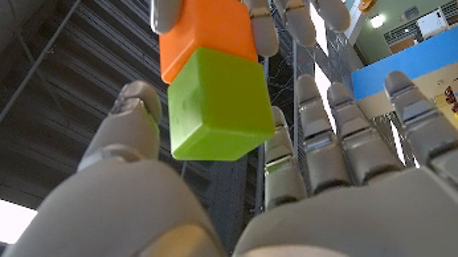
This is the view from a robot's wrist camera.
In screen terms, is the green block at (219, 102) up or down from the orange block at (213, 24)? down
Looking at the gripper camera image, is the green block at (219, 102) wider than 1 inch? Write 1 for yes and 0 for no. 1
